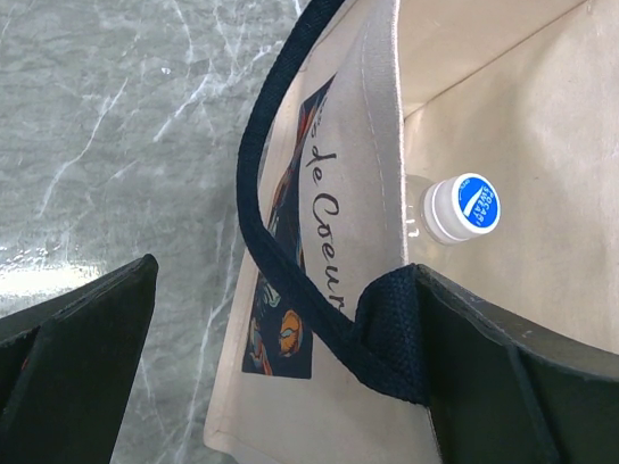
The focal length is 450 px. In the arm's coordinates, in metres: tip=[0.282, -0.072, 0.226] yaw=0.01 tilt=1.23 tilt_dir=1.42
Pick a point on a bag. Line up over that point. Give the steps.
Bag: at (500, 60)
Going straight down, the gripper lands at: (173, 318)
Error right in the image ~ 0.211 m
Error up in the image ~ 0.199 m
Image right, in the arm's axes = (cos(yaw), sin(yaw)) = (cos(0.01), sin(0.01)) = (1.000, 0.010)
Image up, in the arm's axes = (-sin(yaw), cos(yaw)) = (-0.010, 1.000)
Move = error right * image right + error up * image up = 0.211 * (1.000, 0.010) + 0.199 * (-0.010, 1.000) = (0.209, 0.201) m
Target = tip + move = (0.282, -0.072) + (0.209, 0.201) = (0.491, 0.129) m
Length of the move = sqrt(0.209**2 + 0.201**2) = 0.290 m
Lined up before moving (within 0.02 m)? 0.290 >= 0.02, so no
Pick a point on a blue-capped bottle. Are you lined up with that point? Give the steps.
Blue-capped bottle: at (456, 209)
Going straight down, the gripper lands at: (173, 318)
Error right in the image ~ 0.086 m
Error up in the image ~ 0.036 m
Image right, in the arm's axes = (cos(yaw), sin(yaw)) = (cos(0.01), sin(0.01)) = (1.000, 0.010)
Image up, in the arm's axes = (-sin(yaw), cos(yaw)) = (-0.010, 1.000)
Move = error right * image right + error up * image up = 0.086 * (1.000, 0.010) + 0.036 * (-0.010, 1.000) = (0.086, 0.037) m
Target = tip + move = (0.282, -0.072) + (0.086, 0.037) = (0.368, -0.035) m
Length of the move = sqrt(0.086**2 + 0.037**2) = 0.094 m
Lined up (within 0.02 m)? 0.094 >= 0.02, so no
